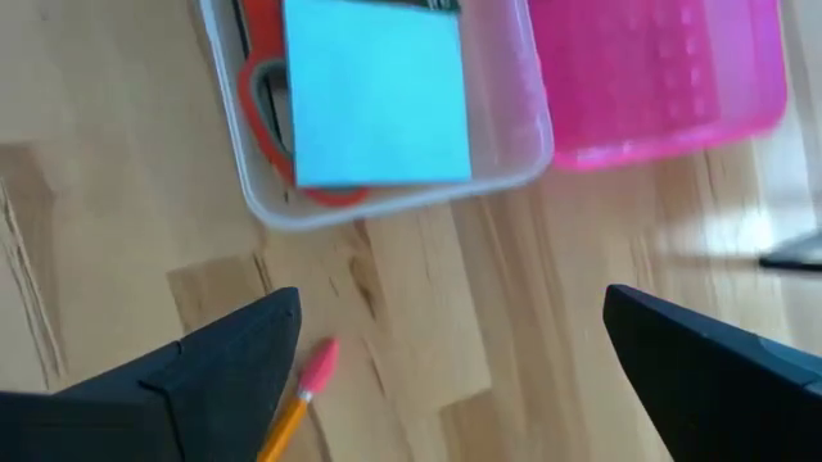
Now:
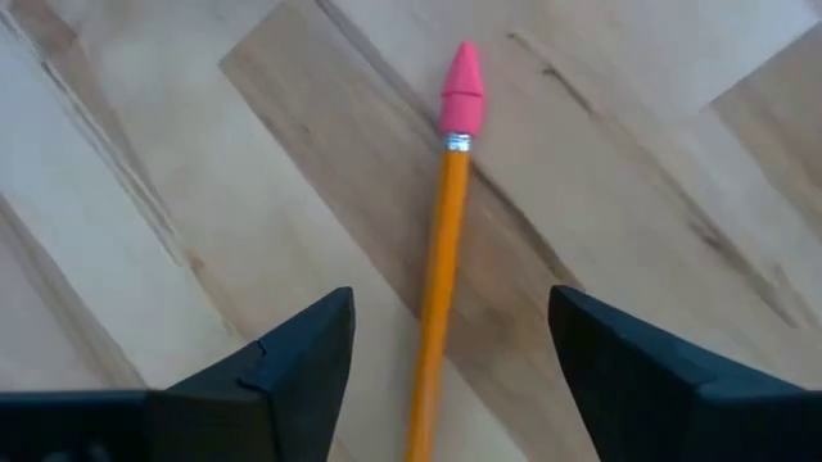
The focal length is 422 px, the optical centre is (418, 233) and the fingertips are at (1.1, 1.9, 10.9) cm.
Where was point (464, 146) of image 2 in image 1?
[308, 397]
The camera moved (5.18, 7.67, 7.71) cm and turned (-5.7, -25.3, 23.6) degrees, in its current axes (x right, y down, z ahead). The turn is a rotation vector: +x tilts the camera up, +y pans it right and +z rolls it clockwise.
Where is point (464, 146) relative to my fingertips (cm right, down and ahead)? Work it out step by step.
Same point in image 1: (308, 397)
Lens distortion: small
Corrected for the turn = (308, 397) rotated by (5.7, 25.3, -23.6) degrees = (559, 345)
Parallax in y = 345 - 146 = 199 px
Pixels from centre = 345 - 233 = 112 px
Depth = (focal length * move down - pixels from centre * move ahead) / parallax = (422 * 7.67 - 112 * 7.71) / 199 = (3236.74 - 863.52) / 199 = 2373.22 / 199 = 11.9 cm
Right of the camera = (x - centre x) * depth / focal length = (464 - 418) * 11.9 / 422 = 1.3 cm
Down from the camera = (y - centre y) * depth / focal length = (146 - 233) * 11.9 / 422 = -2.5 cm
Offset = (right, down, depth) - fingertips = (1.3, -2.5, 11.9) - (1.1, 1.9, 10.9) = (0.2, -4.4, 1.0) cm
Between the fingers? no
